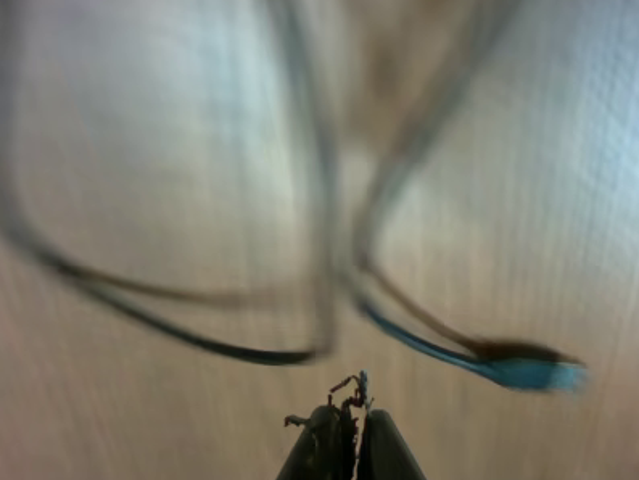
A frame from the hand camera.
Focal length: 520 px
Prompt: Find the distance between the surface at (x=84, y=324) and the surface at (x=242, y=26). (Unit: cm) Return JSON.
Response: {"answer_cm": 13.5}

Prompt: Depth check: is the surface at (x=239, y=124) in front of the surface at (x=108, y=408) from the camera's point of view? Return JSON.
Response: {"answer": true}

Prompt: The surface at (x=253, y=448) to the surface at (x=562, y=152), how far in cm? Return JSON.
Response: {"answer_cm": 18.3}

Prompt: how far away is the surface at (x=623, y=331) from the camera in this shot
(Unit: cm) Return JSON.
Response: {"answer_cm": 19.7}

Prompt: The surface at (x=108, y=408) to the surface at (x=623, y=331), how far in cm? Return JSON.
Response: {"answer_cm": 22.1}

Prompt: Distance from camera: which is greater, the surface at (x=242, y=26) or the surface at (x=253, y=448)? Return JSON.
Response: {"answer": "surface at (x=253, y=448)"}

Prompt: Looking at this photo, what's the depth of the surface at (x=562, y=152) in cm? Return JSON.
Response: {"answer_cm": 16.8}

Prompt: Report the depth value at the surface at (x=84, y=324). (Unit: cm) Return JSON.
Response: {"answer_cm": 21.9}

